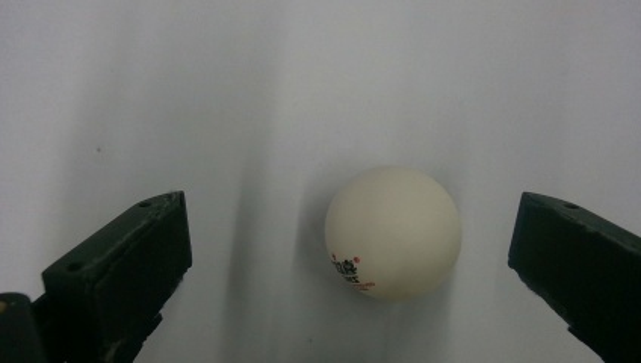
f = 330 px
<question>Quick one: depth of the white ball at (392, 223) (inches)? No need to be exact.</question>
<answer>The camera is 3 inches from the white ball at (392, 223).</answer>
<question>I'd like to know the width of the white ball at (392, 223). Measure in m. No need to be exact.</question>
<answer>Just about 0.04 metres.</answer>
